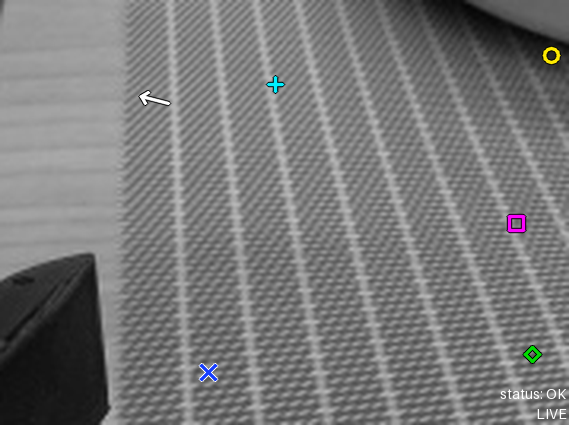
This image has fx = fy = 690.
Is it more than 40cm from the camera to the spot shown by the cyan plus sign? no
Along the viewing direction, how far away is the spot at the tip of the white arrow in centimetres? 18.3
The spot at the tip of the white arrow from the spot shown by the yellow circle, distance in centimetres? 12.0
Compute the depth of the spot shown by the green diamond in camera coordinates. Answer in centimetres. 13.7
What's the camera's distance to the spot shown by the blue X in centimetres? 13.2
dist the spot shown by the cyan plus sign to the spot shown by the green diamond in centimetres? 9.8
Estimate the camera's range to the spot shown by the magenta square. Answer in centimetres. 16.0
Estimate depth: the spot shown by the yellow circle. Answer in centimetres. 20.4
